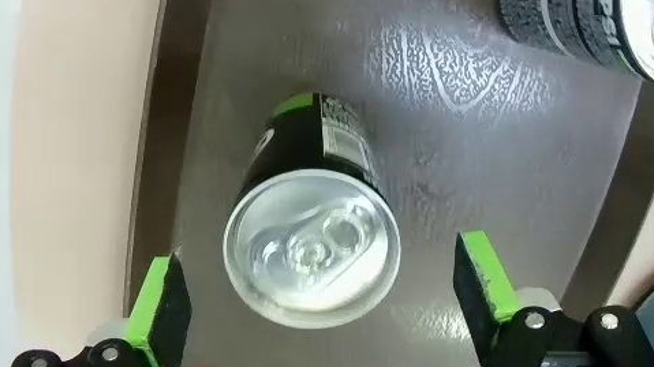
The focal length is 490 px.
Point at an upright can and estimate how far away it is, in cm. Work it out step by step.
Pixel: (311, 247)
Opposite edges: (222, 245), (378, 189)
Span in the image = √((378 − 222)² + (245 − 189)²) = 166 px
Physical span ≈ 4.8 cm
Depth = focal length × physical span / span in the image = 490 × 4.8 / 166 = 14.2 cm
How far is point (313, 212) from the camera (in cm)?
13.8
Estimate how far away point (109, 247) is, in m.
0.278
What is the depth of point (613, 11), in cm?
12.4
